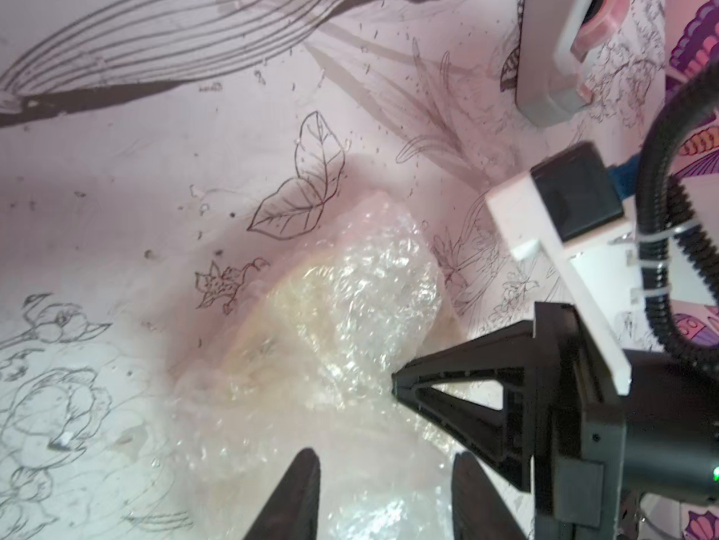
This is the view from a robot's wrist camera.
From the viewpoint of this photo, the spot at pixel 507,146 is 0.281 m away.
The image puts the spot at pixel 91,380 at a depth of 0.149 m.
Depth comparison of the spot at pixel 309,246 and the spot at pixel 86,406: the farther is the spot at pixel 309,246.
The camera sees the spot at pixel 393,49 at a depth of 0.214 m.
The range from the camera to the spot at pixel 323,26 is 0.189 m.
